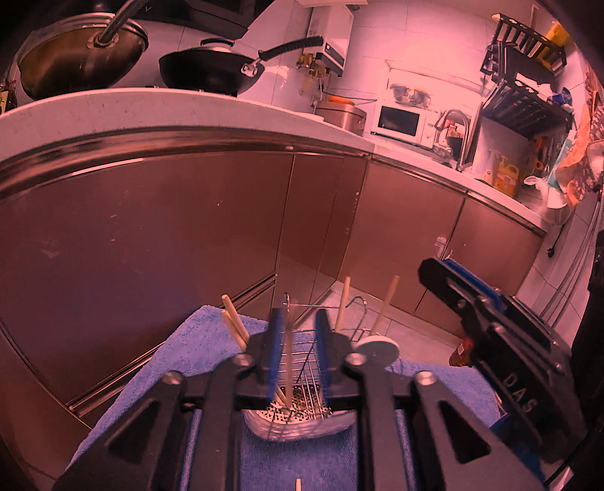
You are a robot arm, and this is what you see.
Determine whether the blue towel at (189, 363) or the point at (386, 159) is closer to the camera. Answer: The blue towel at (189, 363).
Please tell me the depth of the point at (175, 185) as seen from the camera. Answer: 10.0 inches.
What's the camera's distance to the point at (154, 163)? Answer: 8.4 inches.
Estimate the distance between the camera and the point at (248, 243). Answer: 17.5 inches.
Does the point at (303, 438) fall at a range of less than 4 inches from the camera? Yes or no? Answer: No.
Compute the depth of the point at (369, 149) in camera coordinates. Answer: 32.5 inches.
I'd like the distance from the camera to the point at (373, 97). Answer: 48.6 inches.
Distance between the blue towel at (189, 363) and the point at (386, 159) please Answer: 38.3 inches.
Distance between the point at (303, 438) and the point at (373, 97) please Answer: 67.0 inches.
